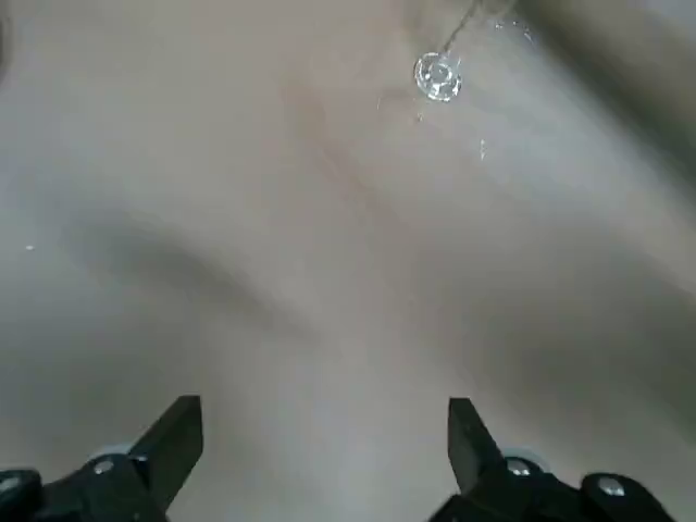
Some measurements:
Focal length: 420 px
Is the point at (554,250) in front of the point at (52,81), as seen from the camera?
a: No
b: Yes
a
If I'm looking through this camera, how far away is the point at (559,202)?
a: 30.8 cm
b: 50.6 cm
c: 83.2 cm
b
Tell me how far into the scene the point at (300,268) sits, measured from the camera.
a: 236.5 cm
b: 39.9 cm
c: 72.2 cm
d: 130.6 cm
b
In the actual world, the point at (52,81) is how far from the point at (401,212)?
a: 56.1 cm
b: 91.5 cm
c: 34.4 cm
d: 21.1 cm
c
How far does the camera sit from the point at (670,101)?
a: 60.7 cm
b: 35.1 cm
a
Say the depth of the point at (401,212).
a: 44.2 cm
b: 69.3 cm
a
